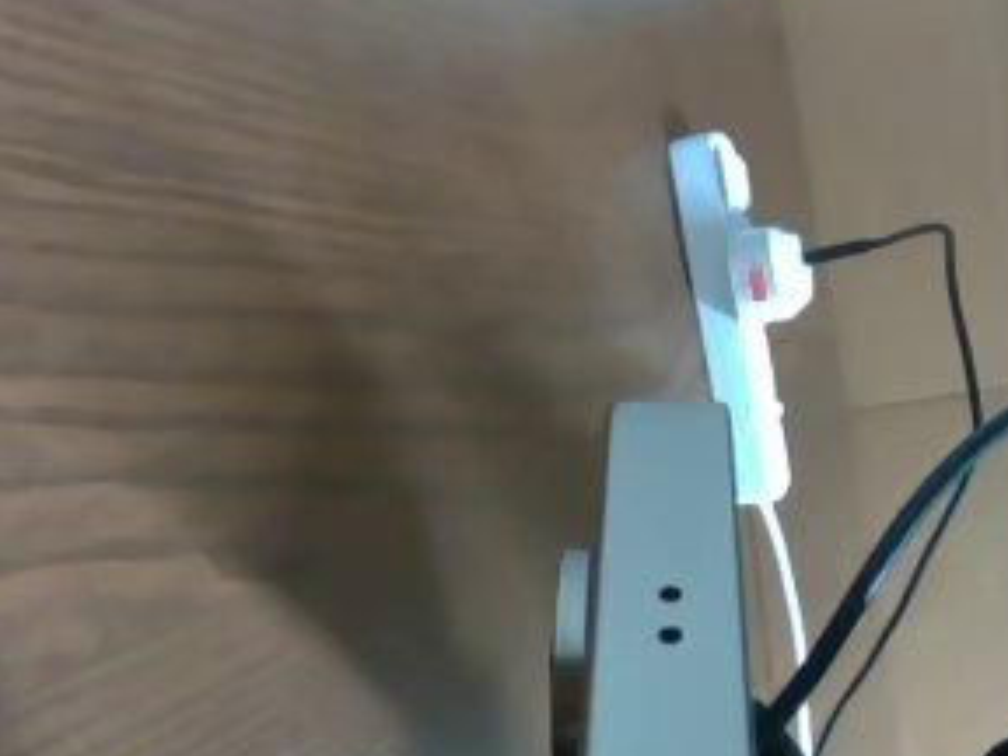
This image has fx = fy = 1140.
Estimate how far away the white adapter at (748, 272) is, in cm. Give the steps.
Real size ~ 20.1 cm
Edges: (722, 138), (790, 478)
Size in the image = sqrt((790 - 722)**2 + (478 - 138)**2) = 347 px
Distance from the camera = focal length * real size / size in the image = 1140 * 20.1 / 347 = 66.0 cm
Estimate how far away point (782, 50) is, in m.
1.034
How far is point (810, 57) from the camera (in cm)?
104.2
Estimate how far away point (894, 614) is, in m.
1.083
